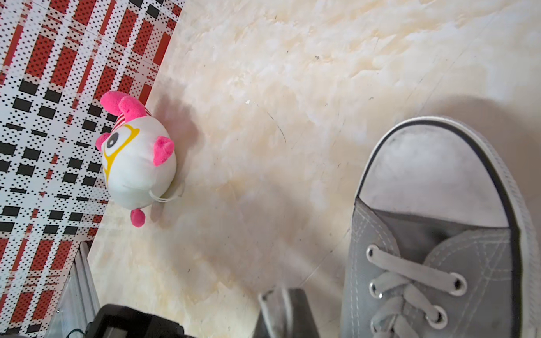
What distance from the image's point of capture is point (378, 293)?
0.13 m

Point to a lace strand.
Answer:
(269,307)

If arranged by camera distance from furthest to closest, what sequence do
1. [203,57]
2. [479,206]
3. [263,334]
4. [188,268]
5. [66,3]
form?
1. [66,3]
2. [203,57]
3. [188,268]
4. [479,206]
5. [263,334]

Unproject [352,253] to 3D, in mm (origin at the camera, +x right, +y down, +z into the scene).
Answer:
(49, 47, 155)

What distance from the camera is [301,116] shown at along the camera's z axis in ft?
0.82

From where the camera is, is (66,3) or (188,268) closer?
(188,268)

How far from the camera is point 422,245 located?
12.5 cm

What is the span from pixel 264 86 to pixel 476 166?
0.738ft

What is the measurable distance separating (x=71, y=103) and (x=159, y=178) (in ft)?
1.08

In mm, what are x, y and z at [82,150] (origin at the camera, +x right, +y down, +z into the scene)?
(-396, -38, 571)

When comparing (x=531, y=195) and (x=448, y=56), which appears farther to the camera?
(x=448, y=56)

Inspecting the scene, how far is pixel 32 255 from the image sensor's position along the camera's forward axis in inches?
22.81

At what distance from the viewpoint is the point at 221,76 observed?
0.37 m

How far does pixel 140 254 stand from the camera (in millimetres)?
415

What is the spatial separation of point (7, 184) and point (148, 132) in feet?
1.24

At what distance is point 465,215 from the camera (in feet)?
0.39

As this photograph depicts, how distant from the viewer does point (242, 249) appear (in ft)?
0.88

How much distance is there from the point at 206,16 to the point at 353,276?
0.45 metres
